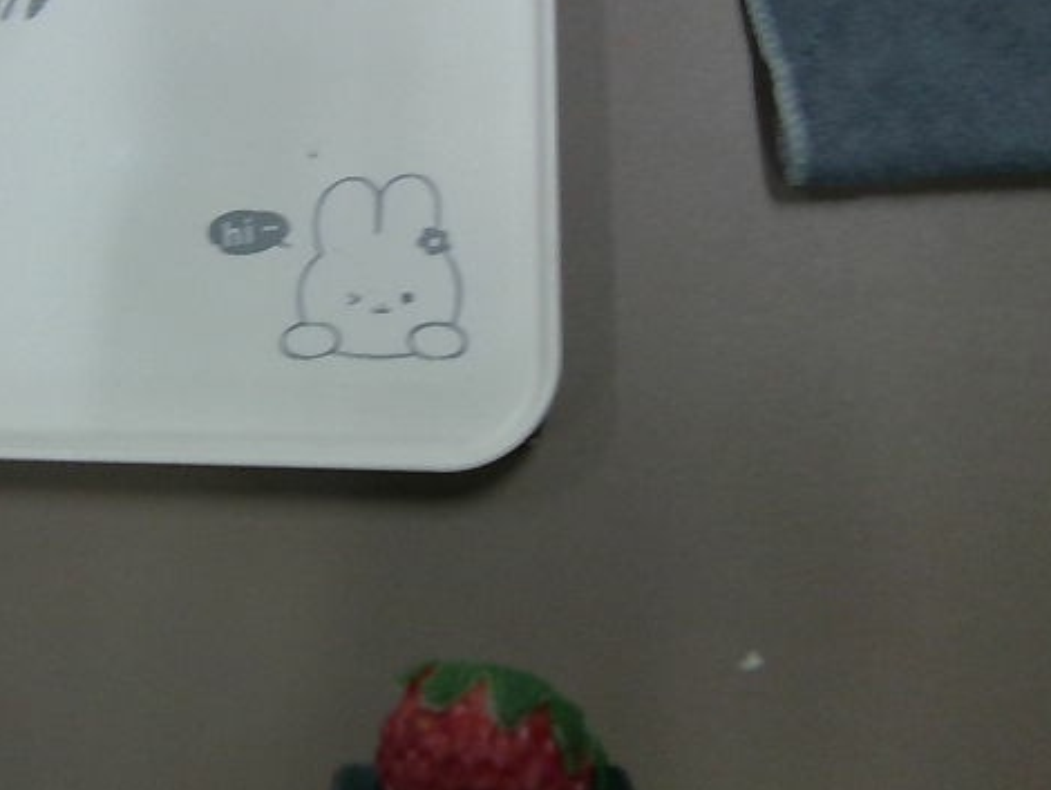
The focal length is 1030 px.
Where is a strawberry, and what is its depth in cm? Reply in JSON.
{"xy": [475, 730], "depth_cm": 18.0}
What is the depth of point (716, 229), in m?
0.322
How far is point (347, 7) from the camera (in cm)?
37.0
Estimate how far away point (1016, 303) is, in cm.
30.0
